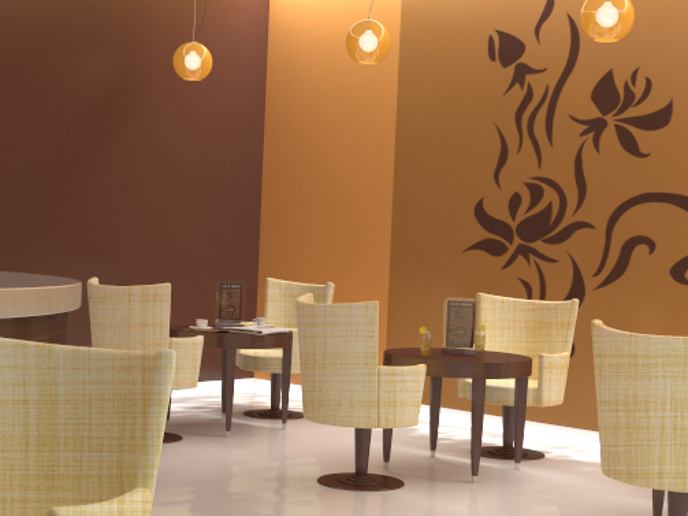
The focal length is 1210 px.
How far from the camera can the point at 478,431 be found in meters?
6.74

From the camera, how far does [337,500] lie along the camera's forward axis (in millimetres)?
6148

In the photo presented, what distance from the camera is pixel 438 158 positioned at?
9.25 meters

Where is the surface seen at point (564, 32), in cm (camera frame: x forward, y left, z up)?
(850, -154, 158)

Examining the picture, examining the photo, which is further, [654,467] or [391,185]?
[391,185]

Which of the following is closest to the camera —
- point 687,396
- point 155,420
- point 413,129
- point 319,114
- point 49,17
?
point 155,420

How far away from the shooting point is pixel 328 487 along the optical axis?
6.45m

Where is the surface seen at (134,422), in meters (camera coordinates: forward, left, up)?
(3.15, 0.54, -0.43)

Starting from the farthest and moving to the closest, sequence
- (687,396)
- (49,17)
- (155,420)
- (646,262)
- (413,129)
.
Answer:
(413,129) > (49,17) > (646,262) > (687,396) > (155,420)

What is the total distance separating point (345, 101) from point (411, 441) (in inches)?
123

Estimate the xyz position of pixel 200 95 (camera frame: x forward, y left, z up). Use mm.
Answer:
(10045, 1185, 1343)

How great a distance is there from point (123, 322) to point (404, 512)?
240cm

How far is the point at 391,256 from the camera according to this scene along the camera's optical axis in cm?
955

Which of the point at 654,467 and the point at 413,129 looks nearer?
the point at 654,467

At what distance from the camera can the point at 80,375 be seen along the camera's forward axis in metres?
3.31

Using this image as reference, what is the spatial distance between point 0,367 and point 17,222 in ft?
18.3

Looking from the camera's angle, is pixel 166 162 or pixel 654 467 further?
pixel 166 162

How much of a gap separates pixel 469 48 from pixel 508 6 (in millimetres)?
437

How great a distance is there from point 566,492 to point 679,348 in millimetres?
1973

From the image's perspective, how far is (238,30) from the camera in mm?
10331

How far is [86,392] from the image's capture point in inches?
130

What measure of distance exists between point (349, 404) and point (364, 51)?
104 inches

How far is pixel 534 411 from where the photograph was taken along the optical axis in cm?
860
